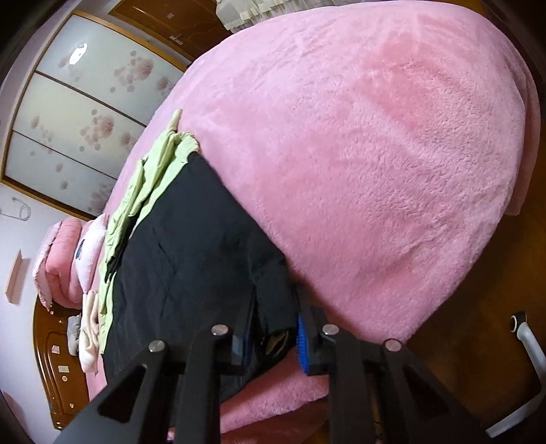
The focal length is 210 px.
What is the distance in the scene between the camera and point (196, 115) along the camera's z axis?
28.9 cm

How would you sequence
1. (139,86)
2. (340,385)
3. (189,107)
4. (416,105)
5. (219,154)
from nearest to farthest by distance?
1. (340,385)
2. (416,105)
3. (219,154)
4. (189,107)
5. (139,86)

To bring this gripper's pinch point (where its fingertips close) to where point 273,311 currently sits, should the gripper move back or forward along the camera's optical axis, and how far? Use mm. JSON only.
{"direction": "back", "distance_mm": 32}

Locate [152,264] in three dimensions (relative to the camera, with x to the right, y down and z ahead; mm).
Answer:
(-128, 32, 194)

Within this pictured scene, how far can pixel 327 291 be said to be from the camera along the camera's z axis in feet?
0.305

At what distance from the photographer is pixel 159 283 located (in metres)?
0.173

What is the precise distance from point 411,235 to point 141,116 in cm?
229.0

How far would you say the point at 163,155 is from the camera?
0.928 ft

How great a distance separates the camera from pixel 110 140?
4.811 ft

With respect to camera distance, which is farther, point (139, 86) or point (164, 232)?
point (139, 86)

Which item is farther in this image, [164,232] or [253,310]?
[164,232]

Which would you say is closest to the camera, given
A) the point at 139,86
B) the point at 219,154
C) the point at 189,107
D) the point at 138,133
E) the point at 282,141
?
the point at 282,141

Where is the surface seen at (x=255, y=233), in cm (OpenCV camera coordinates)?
(-1.0, -0.1, 12.4)

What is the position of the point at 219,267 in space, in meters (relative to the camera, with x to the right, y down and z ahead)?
(-0.035, 0.022, 0.133)

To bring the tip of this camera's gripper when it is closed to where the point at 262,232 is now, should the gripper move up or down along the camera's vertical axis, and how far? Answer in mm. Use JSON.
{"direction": "up", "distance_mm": 38}

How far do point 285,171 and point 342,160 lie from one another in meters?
0.037

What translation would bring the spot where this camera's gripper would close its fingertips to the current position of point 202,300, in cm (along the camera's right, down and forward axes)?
(-5.0, 0.9, 0.5)

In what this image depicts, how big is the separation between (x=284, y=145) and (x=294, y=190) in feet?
0.127

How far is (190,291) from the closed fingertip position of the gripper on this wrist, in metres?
0.064

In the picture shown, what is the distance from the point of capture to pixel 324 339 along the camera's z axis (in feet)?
0.234

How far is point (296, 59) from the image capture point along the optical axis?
0.163 metres

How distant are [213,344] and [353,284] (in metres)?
0.063

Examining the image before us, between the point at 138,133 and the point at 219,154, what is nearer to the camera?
the point at 219,154

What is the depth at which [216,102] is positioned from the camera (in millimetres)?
249

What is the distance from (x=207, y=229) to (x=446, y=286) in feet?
0.495

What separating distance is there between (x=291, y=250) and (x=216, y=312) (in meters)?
0.066

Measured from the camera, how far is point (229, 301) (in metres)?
0.124
